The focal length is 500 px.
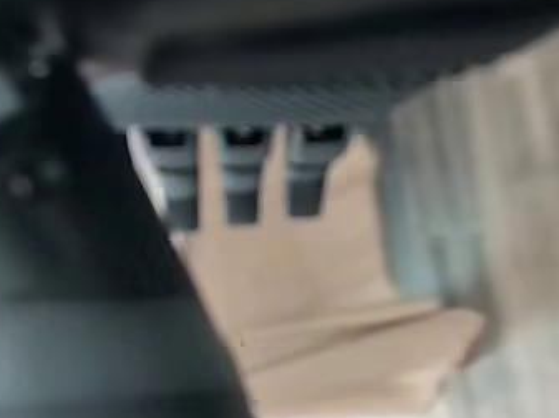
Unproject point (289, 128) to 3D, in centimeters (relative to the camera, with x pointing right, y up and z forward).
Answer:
(0.2, 1.7, 10.8)

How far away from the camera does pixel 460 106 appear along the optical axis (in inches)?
32.11

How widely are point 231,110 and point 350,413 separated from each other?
664 mm

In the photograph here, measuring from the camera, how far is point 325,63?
6.6 centimetres

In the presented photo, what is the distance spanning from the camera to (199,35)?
59 millimetres

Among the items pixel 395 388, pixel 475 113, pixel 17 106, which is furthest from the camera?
pixel 475 113

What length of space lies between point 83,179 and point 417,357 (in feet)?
2.367

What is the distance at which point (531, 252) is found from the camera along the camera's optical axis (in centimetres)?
72.4

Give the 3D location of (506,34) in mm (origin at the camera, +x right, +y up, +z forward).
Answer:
(28, 22, 67)

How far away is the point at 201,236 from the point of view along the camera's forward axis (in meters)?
0.633

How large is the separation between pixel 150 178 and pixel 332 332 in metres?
0.605

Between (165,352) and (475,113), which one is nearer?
(165,352)

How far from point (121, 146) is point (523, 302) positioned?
2.545ft

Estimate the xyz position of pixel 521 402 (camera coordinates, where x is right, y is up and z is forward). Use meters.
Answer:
(0.350, -0.283, 0.746)

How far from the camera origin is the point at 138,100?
0.233ft

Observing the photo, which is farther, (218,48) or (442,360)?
(442,360)

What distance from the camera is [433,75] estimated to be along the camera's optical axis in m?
0.070

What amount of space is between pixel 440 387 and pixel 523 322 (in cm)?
15.3

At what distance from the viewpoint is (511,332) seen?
75.5 centimetres

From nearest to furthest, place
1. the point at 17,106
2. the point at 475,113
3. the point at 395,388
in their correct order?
the point at 17,106 < the point at 395,388 < the point at 475,113

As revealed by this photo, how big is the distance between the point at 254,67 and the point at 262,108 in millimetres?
10

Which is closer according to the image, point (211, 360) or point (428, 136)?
point (211, 360)

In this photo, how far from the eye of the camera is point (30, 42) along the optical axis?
5.8cm
